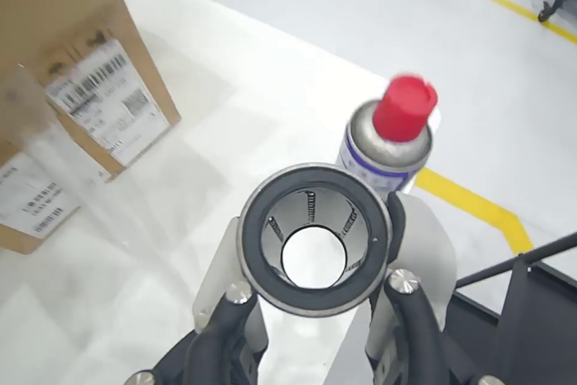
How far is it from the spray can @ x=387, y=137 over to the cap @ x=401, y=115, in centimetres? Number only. 1.9
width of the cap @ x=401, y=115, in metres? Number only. 0.030
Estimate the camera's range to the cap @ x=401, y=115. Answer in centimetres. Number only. 16.7
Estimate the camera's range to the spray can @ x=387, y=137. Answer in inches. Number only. 7.2
